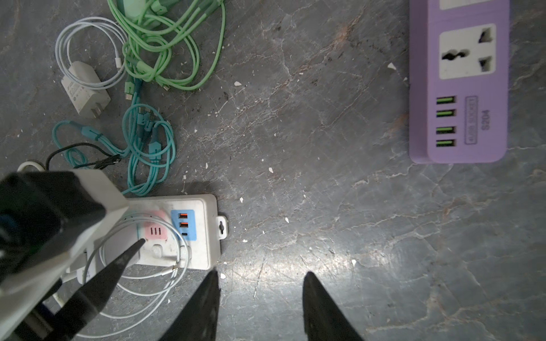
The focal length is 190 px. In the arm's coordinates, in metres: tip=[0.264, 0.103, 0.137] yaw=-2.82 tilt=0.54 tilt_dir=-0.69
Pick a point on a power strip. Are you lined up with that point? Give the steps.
Power strip: pixel (459, 31)
Going straight down, the gripper lands at: (293, 216)
Gap right in the picture ≈ 0.129 m
Gap up in the picture ≈ 0.148 m
Picture right, in the arm's axes = (cos(yaw), sin(yaw)) = (cos(-2.82), sin(-2.82)) = (-0.949, -0.316)
Picture up, in the arm's axes = (-sin(yaw), cos(yaw)) = (0.316, -0.949)
Move = gap right × picture right + gap up × picture up = 0.129 × (-0.949, -0.316) + 0.148 × (0.316, -0.949) = (-0.076, -0.181) m
New position = tip + move = (0.264, 0.103) + (-0.076, -0.181) = (0.188, -0.078) m
Length of the move = √((-0.076)² + (-0.181)²) = 0.196 m
Lined up (within 0.02 m)? 0.196 ≥ 0.02, so no
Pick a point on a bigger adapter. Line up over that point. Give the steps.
Bigger adapter: pixel (90, 100)
Going straight down, the gripper lands at: (293, 216)
Gap right in the picture ≈ -0.282 m
Gap up in the picture ≈ 0.141 m
Picture right, in the arm's axes = (cos(yaw), sin(yaw)) = (cos(-2.82), sin(-2.82)) = (-0.949, -0.316)
Picture up, in the arm's axes = (-sin(yaw), cos(yaw)) = (0.316, -0.949)
Move = gap right × picture right + gap up × picture up = -0.282 × (-0.949, -0.316) + 0.141 × (0.316, -0.949) = (0.312, -0.045) m
New position = tip + move = (0.264, 0.103) + (0.312, -0.045) = (0.576, 0.058) m
Length of the move = √(0.312² + (-0.045)²) = 0.315 m
Lined up to begin with (within 0.02 m)? 0.315 ≥ 0.02, so no
